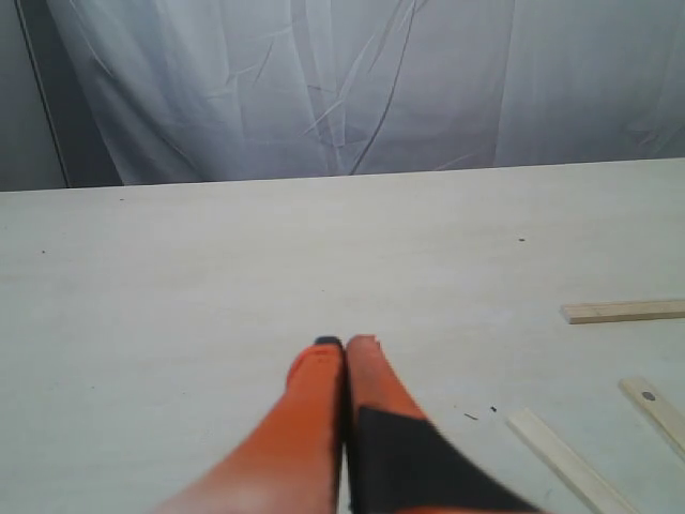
Q: Tell me if the spot at (215, 142) is beyond 170 centimetres from the camera. Return JSON.
A: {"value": false}
Q: Tell me if the spot at (156, 398) is beyond 30 centimetres from the camera. Return JSON.
A: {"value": true}
Q: Tell me if the spot at (517, 240) is beyond 80 centimetres from the camera. Return JSON.
A: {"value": false}
Q: Tell me if the spot at (582, 336) is beyond 50 centimetres from the camera. Return JSON.
A: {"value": false}
Q: Tell me if the spot at (397, 165) is beyond 100 centimetres from the camera. Return JSON.
A: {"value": false}
Q: Tell me if the spot at (117, 319) is beyond 30 centimetres from the camera. Return JSON.
A: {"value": true}
